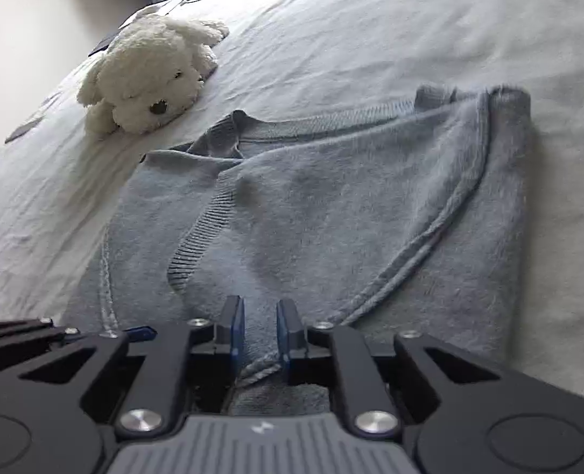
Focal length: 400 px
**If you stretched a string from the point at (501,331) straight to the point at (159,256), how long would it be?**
Roughly 21.3 cm.

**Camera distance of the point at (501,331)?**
Around 13.9 cm.

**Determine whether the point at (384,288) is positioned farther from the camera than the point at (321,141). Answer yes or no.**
no

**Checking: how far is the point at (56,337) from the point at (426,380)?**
It's about 19.6 cm.

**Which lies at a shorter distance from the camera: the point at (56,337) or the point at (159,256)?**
The nearer one is the point at (56,337).

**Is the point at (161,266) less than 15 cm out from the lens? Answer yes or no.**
no

